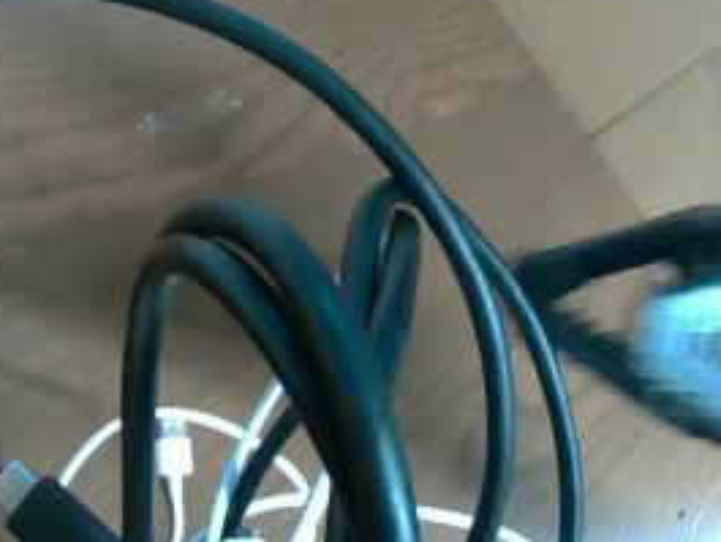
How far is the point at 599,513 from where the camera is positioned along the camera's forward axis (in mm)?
541

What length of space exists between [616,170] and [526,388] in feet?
1.265

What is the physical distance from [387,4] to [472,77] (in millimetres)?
97

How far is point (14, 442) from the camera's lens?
0.310m

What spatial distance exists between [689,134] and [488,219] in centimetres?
29.6

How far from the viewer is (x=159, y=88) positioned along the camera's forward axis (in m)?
0.468

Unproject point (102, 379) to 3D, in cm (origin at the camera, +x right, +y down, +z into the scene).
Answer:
(-10.2, 4.3, 34.9)

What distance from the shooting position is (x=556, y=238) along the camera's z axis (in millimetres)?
707

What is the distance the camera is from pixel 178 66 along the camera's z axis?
0.490m

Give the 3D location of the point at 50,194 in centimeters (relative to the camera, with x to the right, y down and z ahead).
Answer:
(-13.2, -3.2, 38.1)

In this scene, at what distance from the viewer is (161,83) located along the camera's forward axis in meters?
0.473

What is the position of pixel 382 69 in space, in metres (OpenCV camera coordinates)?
(0.017, -0.146, 0.655)

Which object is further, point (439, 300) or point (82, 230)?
point (439, 300)

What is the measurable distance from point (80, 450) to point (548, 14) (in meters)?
0.687

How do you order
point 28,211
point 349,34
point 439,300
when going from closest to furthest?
1. point 28,211
2. point 439,300
3. point 349,34

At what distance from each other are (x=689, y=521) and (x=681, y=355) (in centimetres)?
50.2

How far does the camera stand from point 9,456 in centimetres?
30.6

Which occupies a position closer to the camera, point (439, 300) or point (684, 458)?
point (439, 300)

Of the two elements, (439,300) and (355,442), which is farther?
(439,300)

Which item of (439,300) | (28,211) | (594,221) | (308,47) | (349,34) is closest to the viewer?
(28,211)

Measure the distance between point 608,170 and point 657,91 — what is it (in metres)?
0.089

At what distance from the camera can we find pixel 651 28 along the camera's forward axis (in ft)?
2.687

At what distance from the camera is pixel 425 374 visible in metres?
0.495
